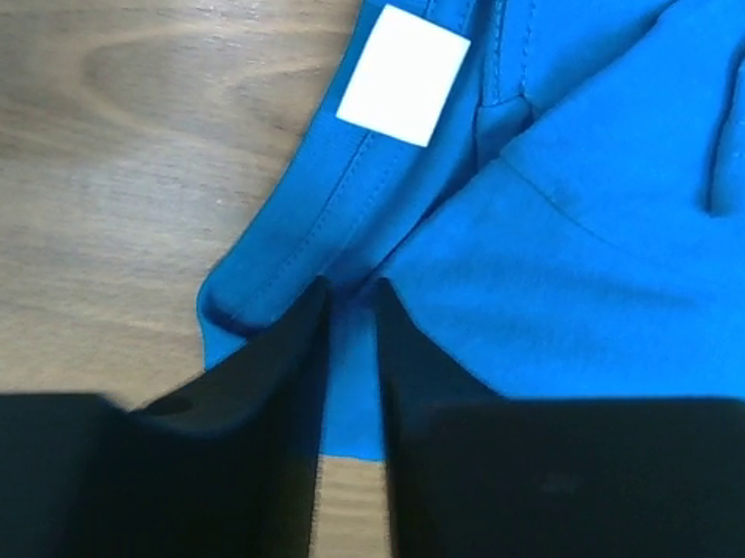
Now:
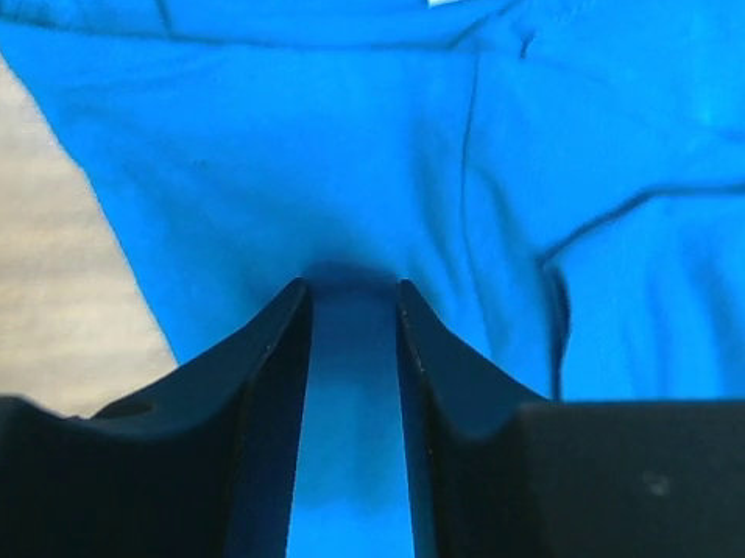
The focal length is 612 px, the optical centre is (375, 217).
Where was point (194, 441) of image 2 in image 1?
on the gripper
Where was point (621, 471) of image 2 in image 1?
on the gripper
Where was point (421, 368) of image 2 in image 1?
on the gripper
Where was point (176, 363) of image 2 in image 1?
on the gripper
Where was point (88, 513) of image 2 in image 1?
on the gripper
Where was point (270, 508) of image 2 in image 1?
on the gripper
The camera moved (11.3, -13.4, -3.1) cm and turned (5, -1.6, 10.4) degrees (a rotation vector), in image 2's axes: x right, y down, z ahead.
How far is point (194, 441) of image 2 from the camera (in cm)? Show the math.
Match in image 1: it moves with the camera, so can't triangulate
Depth: about 5.6 cm
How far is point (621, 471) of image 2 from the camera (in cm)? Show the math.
Match in image 1: it moves with the camera, so can't triangulate
Depth: about 3.1 cm
